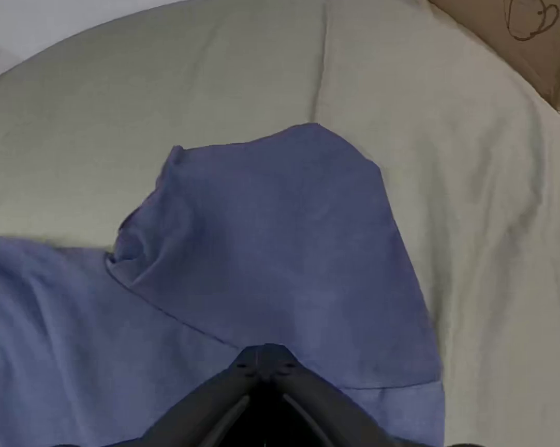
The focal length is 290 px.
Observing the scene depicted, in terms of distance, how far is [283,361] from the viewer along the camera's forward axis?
0.092 m

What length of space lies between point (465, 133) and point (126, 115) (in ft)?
1.203

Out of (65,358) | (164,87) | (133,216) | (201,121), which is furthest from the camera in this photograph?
(164,87)

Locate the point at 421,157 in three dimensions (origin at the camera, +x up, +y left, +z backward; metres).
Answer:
(0.057, -0.122, -0.230)

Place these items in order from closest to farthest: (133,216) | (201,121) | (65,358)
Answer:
(65,358) → (133,216) → (201,121)

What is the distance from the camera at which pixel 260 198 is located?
20.8 centimetres

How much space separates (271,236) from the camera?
0.191 metres

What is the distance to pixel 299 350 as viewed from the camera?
0.502 ft

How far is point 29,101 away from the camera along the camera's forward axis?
1.256 ft

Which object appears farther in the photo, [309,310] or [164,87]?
[164,87]

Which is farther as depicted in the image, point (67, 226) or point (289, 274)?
point (67, 226)

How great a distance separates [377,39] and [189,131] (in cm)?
31.7

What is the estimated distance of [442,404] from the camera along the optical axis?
12.9 centimetres

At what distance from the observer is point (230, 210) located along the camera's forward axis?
0.203 metres

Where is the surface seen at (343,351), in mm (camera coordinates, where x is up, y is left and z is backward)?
(-71, -36, -151)

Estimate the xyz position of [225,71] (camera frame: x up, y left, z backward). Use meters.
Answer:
(0.188, 0.065, -0.327)

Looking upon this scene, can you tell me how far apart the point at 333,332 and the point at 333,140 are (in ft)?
0.511

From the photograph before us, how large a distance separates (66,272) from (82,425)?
0.115m

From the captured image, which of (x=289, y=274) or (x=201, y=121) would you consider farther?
(x=201, y=121)

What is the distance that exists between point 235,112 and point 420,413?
0.937 ft

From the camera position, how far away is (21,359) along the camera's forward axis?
14.7 cm

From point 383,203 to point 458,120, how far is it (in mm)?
156

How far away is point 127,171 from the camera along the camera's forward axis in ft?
0.792
